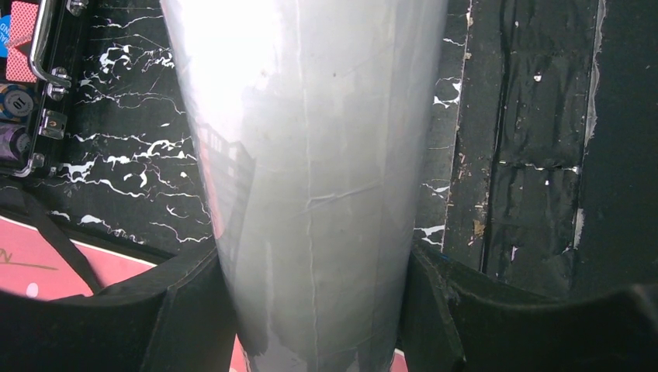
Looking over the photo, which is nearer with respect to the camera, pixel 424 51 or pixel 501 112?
pixel 424 51

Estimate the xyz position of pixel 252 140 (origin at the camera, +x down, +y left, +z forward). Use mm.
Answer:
(-9, 13, 64)

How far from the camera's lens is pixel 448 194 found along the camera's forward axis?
0.288m

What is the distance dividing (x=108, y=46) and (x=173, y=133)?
0.142 m

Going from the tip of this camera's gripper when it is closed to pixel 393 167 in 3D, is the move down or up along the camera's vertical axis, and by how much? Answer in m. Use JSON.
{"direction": "up", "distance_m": 0.022}

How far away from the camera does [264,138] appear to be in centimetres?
6.4

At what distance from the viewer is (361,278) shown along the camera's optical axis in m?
0.083

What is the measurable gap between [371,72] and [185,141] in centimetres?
32.6

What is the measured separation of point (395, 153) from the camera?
70mm

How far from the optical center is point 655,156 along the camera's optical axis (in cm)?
25.7

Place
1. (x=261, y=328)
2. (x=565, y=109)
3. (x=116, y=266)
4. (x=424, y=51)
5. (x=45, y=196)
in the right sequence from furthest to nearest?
(x=45, y=196) > (x=116, y=266) > (x=565, y=109) > (x=261, y=328) > (x=424, y=51)

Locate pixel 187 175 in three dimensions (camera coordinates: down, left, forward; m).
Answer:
(-0.015, 0.138, 0.343)

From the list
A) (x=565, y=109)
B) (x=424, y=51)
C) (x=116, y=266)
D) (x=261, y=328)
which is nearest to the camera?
(x=424, y=51)

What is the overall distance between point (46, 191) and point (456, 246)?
1.455 feet

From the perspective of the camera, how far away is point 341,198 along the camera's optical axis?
0.070 m

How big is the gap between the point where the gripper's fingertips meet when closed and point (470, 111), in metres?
0.217

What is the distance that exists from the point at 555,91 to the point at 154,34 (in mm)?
404

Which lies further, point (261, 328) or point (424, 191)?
point (424, 191)

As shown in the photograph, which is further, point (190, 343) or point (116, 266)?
point (116, 266)

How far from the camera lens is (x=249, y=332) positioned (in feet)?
0.316

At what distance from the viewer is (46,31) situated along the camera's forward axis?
331 mm

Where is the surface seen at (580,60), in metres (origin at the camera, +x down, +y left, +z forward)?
(-0.108, -0.215, 0.277)

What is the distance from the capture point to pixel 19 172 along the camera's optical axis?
1.129ft

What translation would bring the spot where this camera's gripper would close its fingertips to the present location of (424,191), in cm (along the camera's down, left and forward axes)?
(-1.6, -9.1, 14.2)

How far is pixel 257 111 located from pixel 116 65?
40.5 cm

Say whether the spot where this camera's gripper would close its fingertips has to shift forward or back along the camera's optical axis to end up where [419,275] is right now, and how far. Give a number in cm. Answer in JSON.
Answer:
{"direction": "back", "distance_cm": 5.1}

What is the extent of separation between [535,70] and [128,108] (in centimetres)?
40.5
